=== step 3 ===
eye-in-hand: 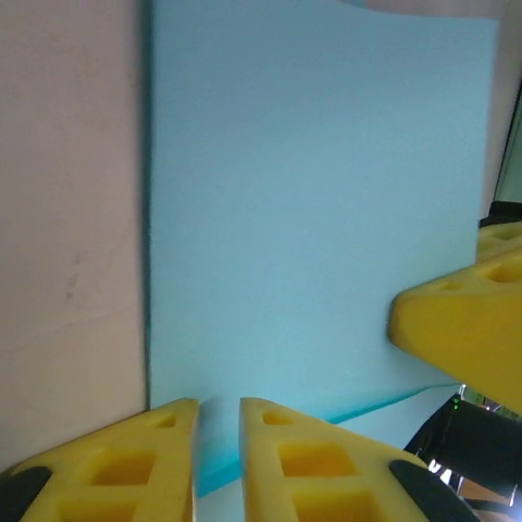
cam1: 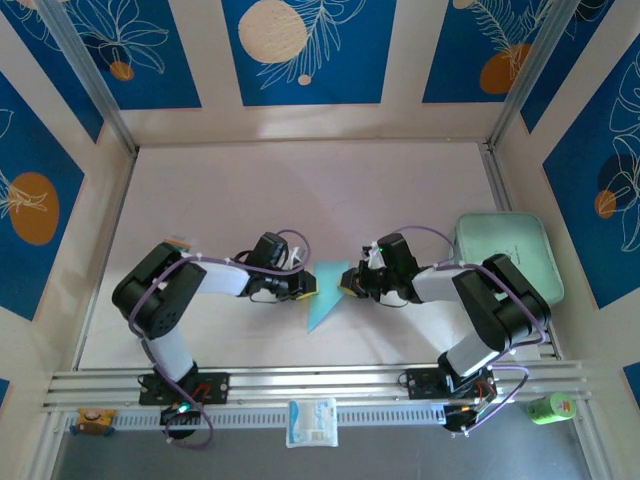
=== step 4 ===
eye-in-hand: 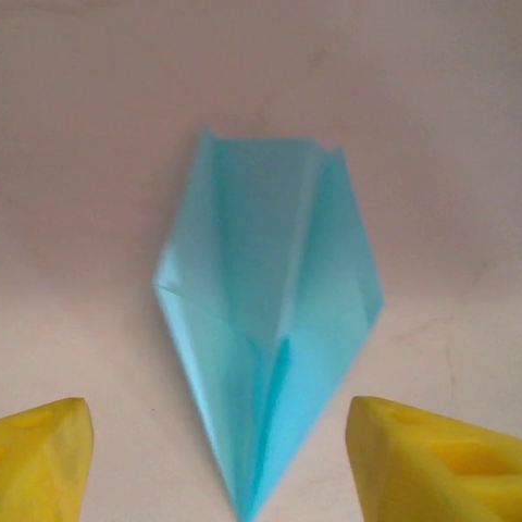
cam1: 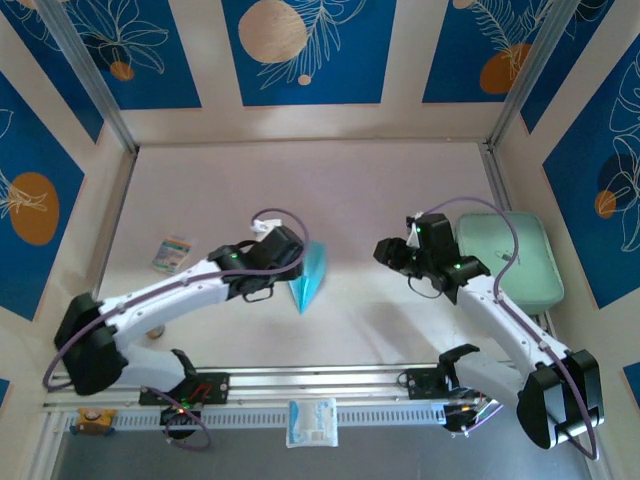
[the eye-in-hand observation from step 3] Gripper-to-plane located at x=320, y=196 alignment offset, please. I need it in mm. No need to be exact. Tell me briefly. Adjust 24mm to the right and 41mm up.
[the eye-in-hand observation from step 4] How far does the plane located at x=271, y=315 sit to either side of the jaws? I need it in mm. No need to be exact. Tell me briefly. Best guess: 30mm to the right.
